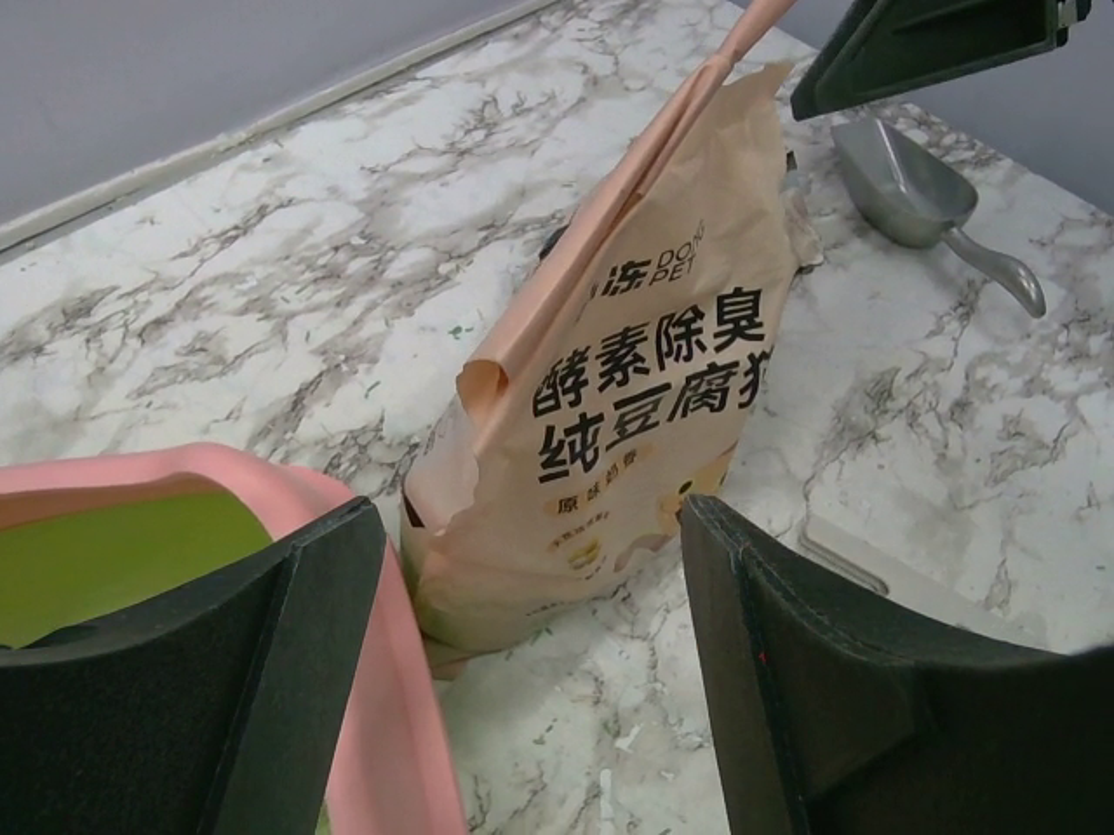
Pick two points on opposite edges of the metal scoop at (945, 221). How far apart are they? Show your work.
Actual size: about 20.8 cm
Edge pixels: (833, 141), (1042, 290)
Size in the image = sqrt((1042 - 833)^2 + (290 - 141)^2) = 257 px
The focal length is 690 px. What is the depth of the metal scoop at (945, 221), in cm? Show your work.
Distance from the camera = focal length * actual size / size in the image = 690 * 20.8 / 257 = 55.8 cm
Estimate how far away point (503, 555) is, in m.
0.268
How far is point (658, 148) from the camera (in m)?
0.175
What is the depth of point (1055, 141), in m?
0.616
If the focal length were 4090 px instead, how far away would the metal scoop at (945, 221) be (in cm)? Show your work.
Distance from the camera = focal length * actual size / size in the image = 4090 * 20.8 / 257 = 331.0 cm
